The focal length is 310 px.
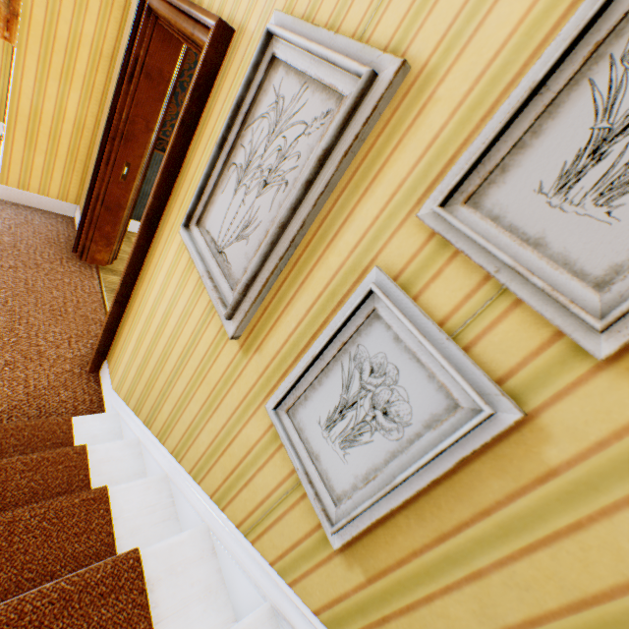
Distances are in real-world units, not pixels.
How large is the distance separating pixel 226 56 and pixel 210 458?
6.01 feet

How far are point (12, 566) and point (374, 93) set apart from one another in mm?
1845

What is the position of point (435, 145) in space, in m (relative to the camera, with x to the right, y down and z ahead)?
(0.29, -0.40, 0.74)

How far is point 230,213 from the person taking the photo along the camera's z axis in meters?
1.31

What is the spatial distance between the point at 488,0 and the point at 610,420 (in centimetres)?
88

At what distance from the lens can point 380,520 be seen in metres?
0.76

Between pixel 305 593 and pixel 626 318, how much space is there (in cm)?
103

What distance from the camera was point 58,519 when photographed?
1188 mm

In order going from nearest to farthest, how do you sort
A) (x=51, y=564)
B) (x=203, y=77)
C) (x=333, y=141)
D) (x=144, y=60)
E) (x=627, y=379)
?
(x=627, y=379) → (x=333, y=141) → (x=51, y=564) → (x=203, y=77) → (x=144, y=60)

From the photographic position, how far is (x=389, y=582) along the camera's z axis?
73 centimetres

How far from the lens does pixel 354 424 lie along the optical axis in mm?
820

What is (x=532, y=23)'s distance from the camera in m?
0.63

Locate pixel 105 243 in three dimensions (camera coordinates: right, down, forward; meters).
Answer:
(-2.15, -0.73, 3.24)

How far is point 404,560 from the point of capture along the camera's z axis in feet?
2.34

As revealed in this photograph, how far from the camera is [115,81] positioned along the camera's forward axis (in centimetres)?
297

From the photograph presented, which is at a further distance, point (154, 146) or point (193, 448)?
point (154, 146)

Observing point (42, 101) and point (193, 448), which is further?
point (42, 101)

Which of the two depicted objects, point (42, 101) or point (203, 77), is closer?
point (203, 77)

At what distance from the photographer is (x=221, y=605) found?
3.58 ft

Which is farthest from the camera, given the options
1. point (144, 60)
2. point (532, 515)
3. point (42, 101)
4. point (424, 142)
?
point (42, 101)

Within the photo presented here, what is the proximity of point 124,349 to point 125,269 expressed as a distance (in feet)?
1.81

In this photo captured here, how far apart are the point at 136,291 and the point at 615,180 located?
7.55ft

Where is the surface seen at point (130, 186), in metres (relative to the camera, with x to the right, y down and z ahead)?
(-1.75, -1.22, 2.99)
